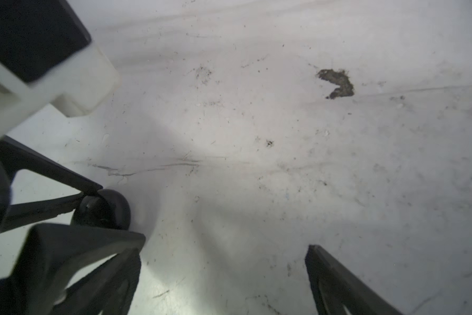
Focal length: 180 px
Q1. Still short of the black round case at 101,209 after the jaws advance 0.021 m straight ahead? Return a boolean.
A1. true

Q2. Still short of the small dark scrap at 337,82 after the jaws advance 0.2 m straight ahead? Return a boolean.
A2. false

Q3. Shift needed to aim at the small dark scrap at 337,82, excluding any forward motion, in metres?
A3. right: 0.095 m / up: 0.072 m

Q4. Left/right offset of the black round case at 101,209 with respect to the end effector, in metres?
A4. left: 0.097 m

